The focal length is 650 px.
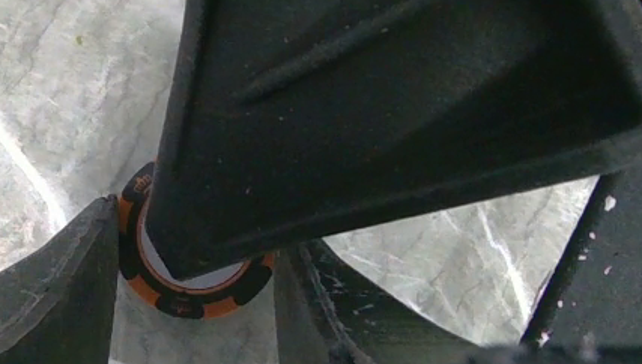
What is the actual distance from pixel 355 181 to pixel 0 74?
0.314 feet

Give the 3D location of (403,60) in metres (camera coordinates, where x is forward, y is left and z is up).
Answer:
(0.085, -0.010, 0.016)

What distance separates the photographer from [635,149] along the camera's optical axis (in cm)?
7.0

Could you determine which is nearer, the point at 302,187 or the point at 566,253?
the point at 302,187

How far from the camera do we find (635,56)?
0.220 feet

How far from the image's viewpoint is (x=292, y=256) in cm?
11.3

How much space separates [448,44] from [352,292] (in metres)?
0.037

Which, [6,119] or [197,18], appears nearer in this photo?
[197,18]

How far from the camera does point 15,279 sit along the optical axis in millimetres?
93

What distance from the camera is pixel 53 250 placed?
0.347ft

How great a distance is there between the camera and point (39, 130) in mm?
144

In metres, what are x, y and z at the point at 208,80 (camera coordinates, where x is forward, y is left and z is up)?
(0.096, 0.017, 0.015)

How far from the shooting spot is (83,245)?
0.108 m

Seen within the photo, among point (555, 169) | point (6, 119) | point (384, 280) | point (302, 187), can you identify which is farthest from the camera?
point (384, 280)

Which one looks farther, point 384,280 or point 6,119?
point 384,280

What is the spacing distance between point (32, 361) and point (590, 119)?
67mm

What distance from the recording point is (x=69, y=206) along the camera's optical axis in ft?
0.481

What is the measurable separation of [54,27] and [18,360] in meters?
0.100

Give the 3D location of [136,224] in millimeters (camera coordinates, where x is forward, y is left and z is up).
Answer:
(146, 43, -10)

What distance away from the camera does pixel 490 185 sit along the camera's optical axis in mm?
81

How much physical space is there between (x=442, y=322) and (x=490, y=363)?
0.140 metres

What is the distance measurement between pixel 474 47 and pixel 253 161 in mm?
36

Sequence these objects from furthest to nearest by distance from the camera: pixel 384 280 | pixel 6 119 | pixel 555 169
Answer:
pixel 384 280, pixel 6 119, pixel 555 169
